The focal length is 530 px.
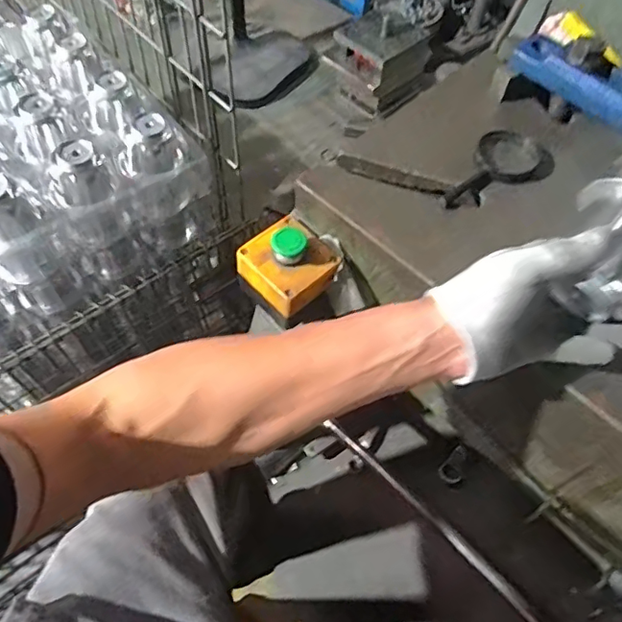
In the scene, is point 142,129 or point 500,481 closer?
point 142,129

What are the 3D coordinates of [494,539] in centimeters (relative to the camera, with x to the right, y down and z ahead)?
(35.5, 44.2, 103.2)

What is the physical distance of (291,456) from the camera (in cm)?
112.4

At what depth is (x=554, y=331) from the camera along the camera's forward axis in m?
0.381

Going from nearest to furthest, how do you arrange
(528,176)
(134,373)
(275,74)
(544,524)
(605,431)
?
(134,373), (605,431), (528,176), (544,524), (275,74)

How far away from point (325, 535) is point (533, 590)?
0.386m

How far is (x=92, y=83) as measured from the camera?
2.475 feet

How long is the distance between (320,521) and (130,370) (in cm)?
83.6

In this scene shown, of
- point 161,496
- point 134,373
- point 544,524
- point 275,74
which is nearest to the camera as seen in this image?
point 134,373

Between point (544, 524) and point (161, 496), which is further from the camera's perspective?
point (544, 524)

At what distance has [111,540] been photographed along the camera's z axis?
0.533m

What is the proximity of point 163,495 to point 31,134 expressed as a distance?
513mm

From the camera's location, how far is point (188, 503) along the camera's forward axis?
0.592 meters

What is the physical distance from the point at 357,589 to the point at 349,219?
79.6cm

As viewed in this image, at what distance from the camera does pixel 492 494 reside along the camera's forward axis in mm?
1065

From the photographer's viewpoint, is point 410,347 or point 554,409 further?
point 554,409

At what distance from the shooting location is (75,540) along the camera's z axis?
535 mm

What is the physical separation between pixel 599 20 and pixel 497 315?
18.06 inches

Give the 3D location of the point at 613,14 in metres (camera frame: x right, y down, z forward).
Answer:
(0.329, -0.322, 0.581)

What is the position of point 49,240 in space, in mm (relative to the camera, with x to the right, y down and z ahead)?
(-346, -93, 707)

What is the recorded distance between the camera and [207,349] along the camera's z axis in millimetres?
355

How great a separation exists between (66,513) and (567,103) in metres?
0.593

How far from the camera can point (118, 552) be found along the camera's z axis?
527 mm
